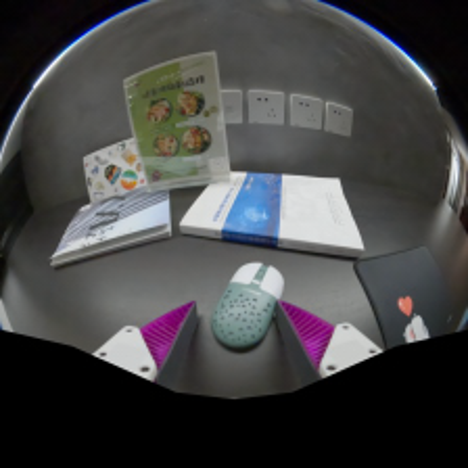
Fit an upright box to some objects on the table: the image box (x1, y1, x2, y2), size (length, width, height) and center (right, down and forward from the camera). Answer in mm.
green and white computer mouse: [211, 263, 284, 349]; [88, 51, 48]; [15, 76, 173] mm

